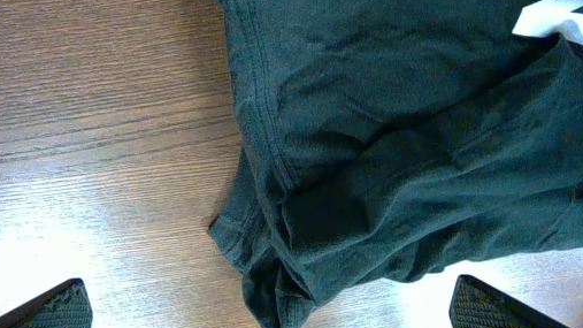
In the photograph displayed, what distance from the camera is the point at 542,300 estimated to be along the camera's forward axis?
0.352m

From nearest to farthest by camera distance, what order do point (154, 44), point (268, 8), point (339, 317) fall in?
point (268, 8) < point (154, 44) < point (339, 317)

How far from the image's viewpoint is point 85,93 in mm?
199

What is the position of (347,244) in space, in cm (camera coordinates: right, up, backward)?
(2.8, -4.0, -18.8)

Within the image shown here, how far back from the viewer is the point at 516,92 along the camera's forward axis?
19.6 centimetres

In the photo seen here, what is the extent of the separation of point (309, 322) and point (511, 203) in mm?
180

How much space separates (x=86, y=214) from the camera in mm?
234

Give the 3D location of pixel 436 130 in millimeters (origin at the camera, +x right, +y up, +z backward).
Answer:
(76, 18, -201)

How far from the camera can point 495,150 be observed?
20.1 cm

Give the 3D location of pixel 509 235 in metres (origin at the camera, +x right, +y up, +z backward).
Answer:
(0.158, -0.052, -0.276)

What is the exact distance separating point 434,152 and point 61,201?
222 millimetres

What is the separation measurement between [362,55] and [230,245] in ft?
0.505

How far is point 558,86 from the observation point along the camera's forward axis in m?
0.200

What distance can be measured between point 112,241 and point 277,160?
0.435 feet

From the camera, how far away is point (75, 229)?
23.7cm

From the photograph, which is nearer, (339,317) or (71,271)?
(71,271)

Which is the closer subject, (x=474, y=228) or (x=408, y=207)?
(x=408, y=207)

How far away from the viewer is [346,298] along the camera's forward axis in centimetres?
30.9

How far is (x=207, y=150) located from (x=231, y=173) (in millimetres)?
22

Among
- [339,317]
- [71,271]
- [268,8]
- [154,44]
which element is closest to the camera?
[268,8]

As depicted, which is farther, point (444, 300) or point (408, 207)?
point (444, 300)

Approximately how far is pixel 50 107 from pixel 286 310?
188mm

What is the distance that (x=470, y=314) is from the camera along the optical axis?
88mm
